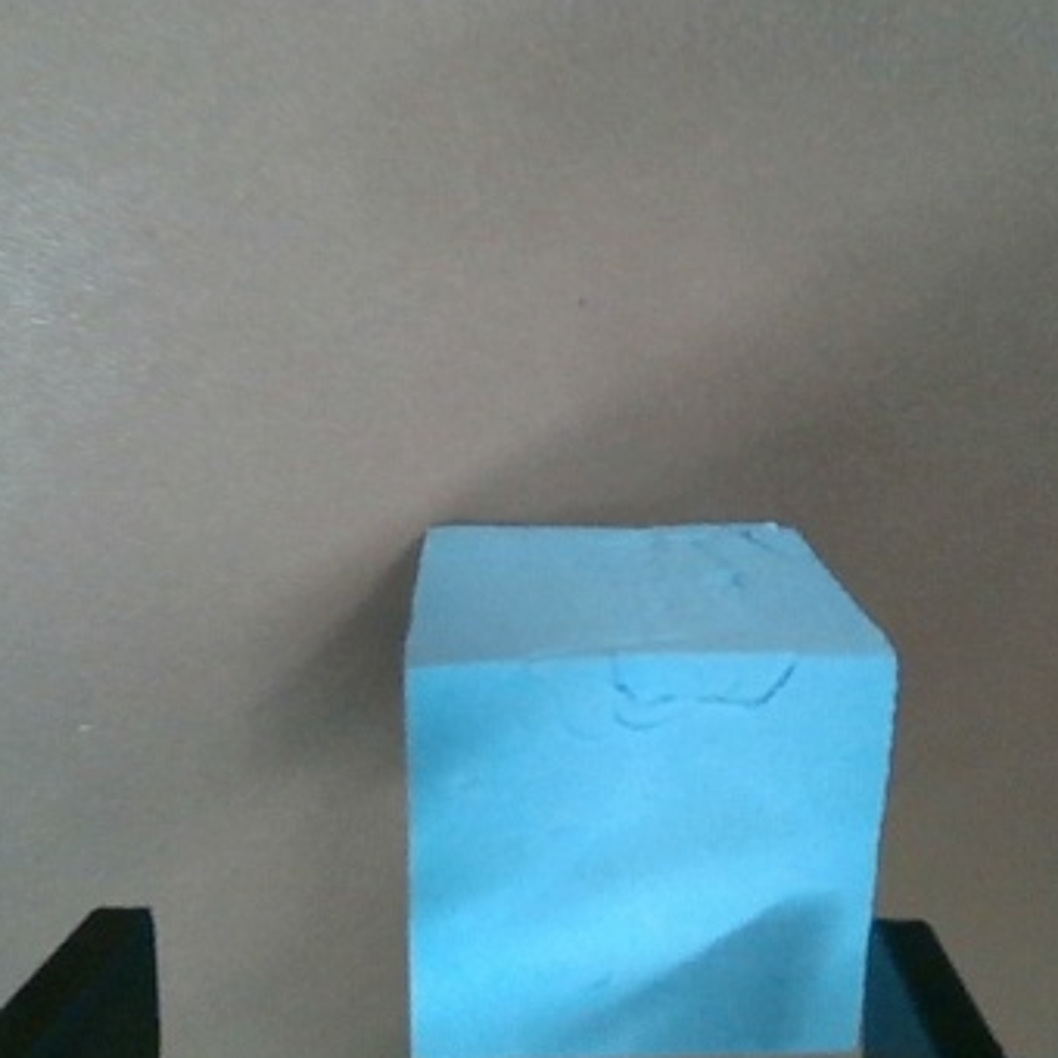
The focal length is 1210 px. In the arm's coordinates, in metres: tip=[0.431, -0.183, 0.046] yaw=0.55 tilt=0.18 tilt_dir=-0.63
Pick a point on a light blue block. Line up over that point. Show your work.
Light blue block: at (651, 714)
Going straight down, the gripper lands at: (512, 989)
Gap right in the picture ≈ 0.018 m
Gap up in the picture ≈ 0.044 m
Picture right, in the arm's axes = (cos(yaw), sin(yaw)) = (cos(0.55), sin(0.55)) = (0.853, 0.523)
Picture up, in the arm's axes = (-sin(yaw), cos(yaw)) = (-0.523, 0.853)
Move = gap right * picture right + gap up * picture up = 0.018 * (0.853, 0.523) + 0.044 * (-0.523, 0.853) = (-0.008, 0.047) m
Goal = tip + move = (0.431, -0.183) + (-0.008, 0.047) = (0.423, -0.136) m
Length of the move = sqrt((-0.008)^2 + 0.047^2) = 0.048 m
Lined up before the move (within 0.02 m)? 0.048 >= 0.02, so no
